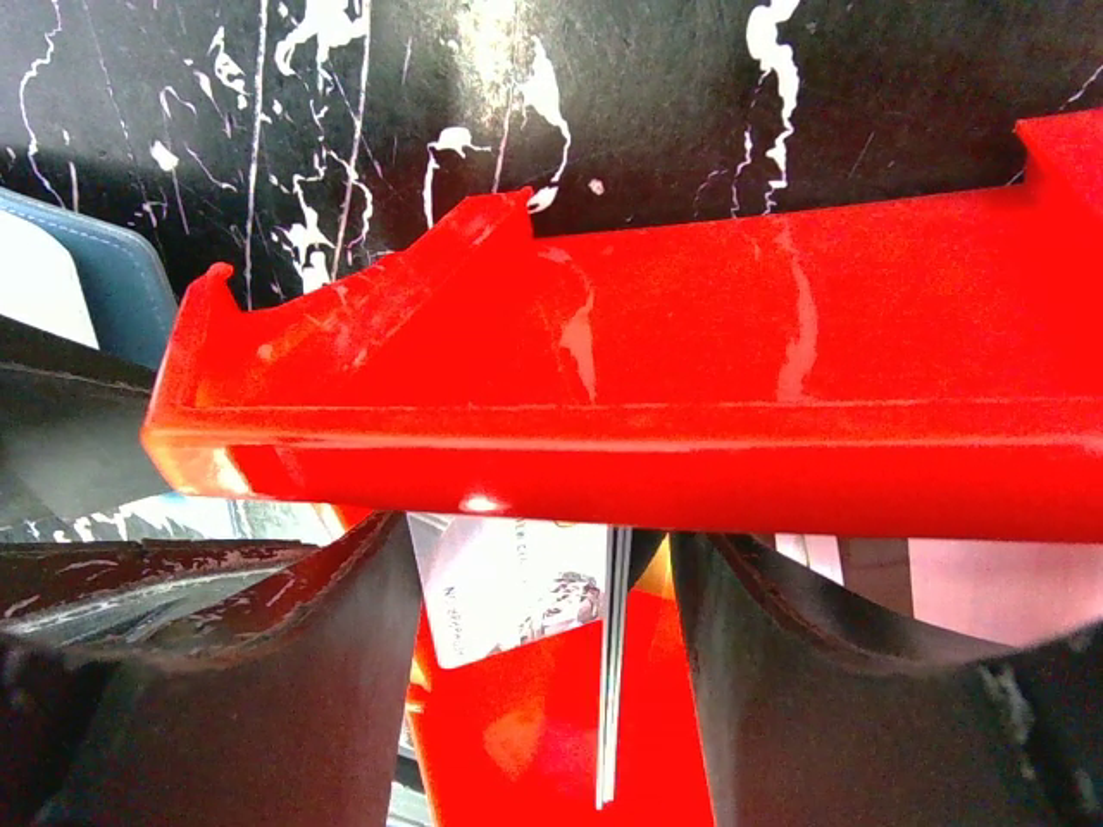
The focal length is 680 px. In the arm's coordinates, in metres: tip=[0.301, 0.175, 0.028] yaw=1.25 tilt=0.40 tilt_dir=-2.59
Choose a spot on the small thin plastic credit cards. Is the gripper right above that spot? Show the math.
Small thin plastic credit cards: at (509, 595)
Going straight down, the gripper lands at: (550, 508)
Offset right in the image ~ -0.004 m
Offset up in the image ~ -0.013 m
Image right, in the arm's axes = (cos(yaw), sin(yaw)) = (cos(1.25), sin(1.25)) = (0.315, 0.949)
Image up, in the arm's axes = (-sin(yaw), cos(yaw)) = (-0.949, 0.315)
Move = offset right * image right + offset up * image up = -0.004 * (0.315, 0.949) + (-0.013) * (-0.949, 0.315) = (0.011, -0.008) m
New position = tip + move = (0.301, 0.175) + (0.011, -0.008) = (0.312, 0.167) m
Distance to move = sqrt(0.011**2 + (-0.008)**2) = 0.014 m
Lined up (within 0.02 m)? 0.014 < 0.02, so yes
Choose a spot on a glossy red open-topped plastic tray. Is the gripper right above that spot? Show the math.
Glossy red open-topped plastic tray: at (690, 431)
Going straight down, the gripper lands at: (550, 508)
Offset right in the image ~ 0.032 m
Offset up in the image ~ 0.068 m
Image right, in the arm's axes = (cos(yaw), sin(yaw)) = (cos(1.25), sin(1.25)) = (0.315, 0.949)
Image up, in the arm's axes = (-sin(yaw), cos(yaw)) = (-0.949, 0.315)
Move = offset right * image right + offset up * image up = 0.032 * (0.315, 0.949) + 0.068 * (-0.949, 0.315) = (-0.054, 0.052) m
New position = tip + move = (0.301, 0.175) + (-0.054, 0.052) = (0.247, 0.227) m
Distance to move = sqrt((-0.054)**2 + 0.052**2) = 0.075 m
Lined up (within 0.02 m)? 0.075 >= 0.02, so no
